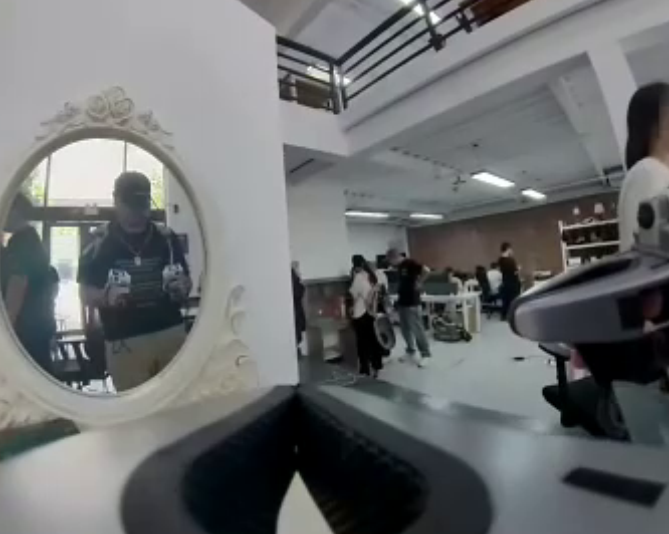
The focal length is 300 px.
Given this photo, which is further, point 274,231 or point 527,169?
point 527,169

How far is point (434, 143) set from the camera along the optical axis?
350.5 cm

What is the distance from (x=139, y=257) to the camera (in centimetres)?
57.3

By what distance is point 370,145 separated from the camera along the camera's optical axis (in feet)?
9.69

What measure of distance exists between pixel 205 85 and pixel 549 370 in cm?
426.8

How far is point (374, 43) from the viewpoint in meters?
3.06

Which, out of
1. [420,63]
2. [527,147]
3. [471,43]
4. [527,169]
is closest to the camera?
[471,43]

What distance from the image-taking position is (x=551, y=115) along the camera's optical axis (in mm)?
2814

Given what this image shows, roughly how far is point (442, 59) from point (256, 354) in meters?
2.62

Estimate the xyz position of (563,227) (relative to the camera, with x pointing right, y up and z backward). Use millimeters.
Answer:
(4677, 709, -5529)

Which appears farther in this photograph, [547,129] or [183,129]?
[547,129]

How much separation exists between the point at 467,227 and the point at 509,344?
2568 mm

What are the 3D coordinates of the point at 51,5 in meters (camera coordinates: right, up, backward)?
(-0.654, 0.624, -0.373)

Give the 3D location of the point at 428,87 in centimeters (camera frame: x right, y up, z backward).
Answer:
(85.7, 153.3, -235.3)

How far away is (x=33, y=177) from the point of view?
1.360ft

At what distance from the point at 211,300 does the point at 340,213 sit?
12.991 feet

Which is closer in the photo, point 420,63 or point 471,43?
point 471,43

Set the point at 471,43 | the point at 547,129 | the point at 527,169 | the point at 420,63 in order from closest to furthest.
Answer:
the point at 471,43, the point at 420,63, the point at 547,129, the point at 527,169

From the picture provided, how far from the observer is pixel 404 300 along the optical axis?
4383 millimetres

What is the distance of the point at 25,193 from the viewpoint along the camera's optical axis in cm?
40.7

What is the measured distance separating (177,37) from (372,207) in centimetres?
451.3

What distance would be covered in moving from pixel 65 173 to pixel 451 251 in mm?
6341

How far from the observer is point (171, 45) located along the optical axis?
23.30 inches
